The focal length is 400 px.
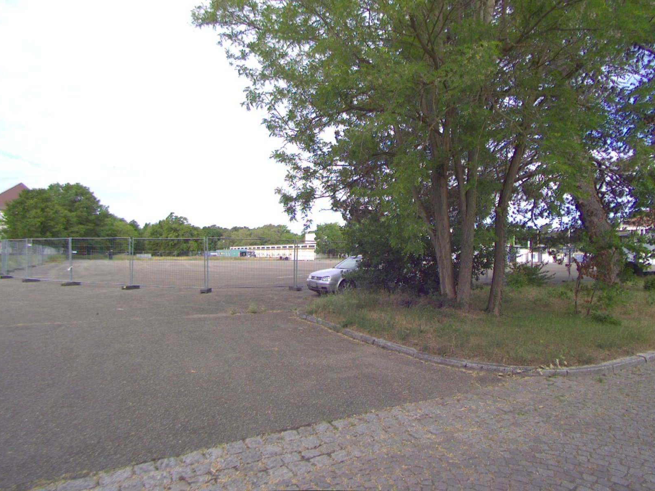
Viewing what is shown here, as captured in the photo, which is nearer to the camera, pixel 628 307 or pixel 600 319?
pixel 600 319

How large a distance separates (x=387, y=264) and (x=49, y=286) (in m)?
12.9

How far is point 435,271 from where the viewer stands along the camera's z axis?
9662mm

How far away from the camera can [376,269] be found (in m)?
12.2

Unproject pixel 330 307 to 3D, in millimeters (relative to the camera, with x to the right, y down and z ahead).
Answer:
(68, 1382, 9329)

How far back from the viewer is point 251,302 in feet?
36.4

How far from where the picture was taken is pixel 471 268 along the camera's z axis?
395 inches

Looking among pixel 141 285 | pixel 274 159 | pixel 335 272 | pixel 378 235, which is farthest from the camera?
pixel 141 285

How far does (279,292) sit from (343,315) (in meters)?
6.22

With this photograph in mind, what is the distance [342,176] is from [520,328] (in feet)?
19.5

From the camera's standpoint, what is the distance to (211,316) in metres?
9.23

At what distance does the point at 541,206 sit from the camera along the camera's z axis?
616 centimetres

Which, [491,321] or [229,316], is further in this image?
[229,316]

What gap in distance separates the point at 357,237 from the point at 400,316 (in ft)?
10.6

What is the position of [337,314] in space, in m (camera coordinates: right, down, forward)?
(0.22, 1.42, 8.64)

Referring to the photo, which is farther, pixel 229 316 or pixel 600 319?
pixel 229 316

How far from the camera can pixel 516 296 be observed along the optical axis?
12421mm

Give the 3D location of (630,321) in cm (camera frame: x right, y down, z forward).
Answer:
(603, 146, 816)

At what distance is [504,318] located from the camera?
8.17m

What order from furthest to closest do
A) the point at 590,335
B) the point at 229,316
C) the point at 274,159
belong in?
the point at 274,159, the point at 229,316, the point at 590,335

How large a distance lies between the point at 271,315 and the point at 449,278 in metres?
4.26

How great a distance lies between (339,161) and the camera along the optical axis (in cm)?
1157

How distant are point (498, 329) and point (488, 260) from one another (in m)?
3.17
